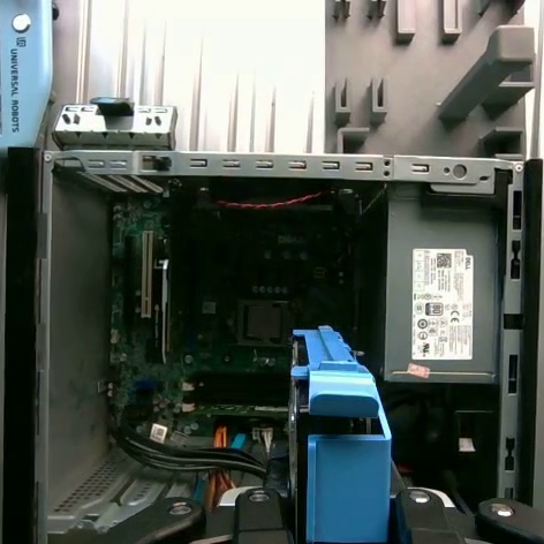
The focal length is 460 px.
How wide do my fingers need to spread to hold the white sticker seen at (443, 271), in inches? Something like 1.6 in.
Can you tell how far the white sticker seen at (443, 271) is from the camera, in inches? Looks like 12.5 in.
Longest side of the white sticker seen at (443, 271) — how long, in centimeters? I make the white sticker seen at (443, 271) about 7.7 cm.
